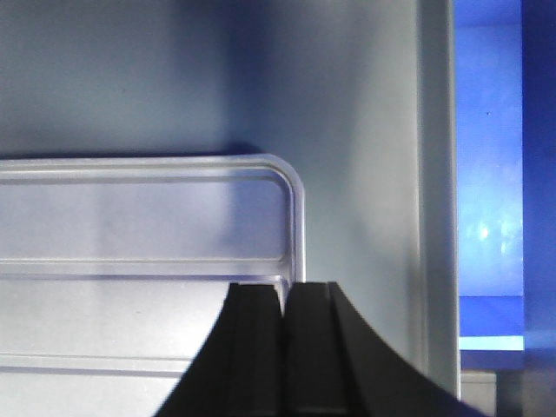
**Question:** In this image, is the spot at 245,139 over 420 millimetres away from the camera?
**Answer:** no

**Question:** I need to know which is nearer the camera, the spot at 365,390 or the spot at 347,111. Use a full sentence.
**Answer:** Measured from the camera, the closer of the spot at 365,390 and the spot at 347,111 is the spot at 365,390.

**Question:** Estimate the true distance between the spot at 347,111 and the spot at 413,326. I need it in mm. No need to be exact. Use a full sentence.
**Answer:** The spot at 413,326 lies at a distance from the spot at 347,111 of about 96 millimetres.

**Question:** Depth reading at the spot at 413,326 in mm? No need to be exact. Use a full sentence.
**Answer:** The z-distance from the camera to the spot at 413,326 is 183 millimetres.

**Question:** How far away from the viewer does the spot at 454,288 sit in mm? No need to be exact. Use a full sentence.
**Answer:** The distance between the lens and the spot at 454,288 is 179 millimetres.

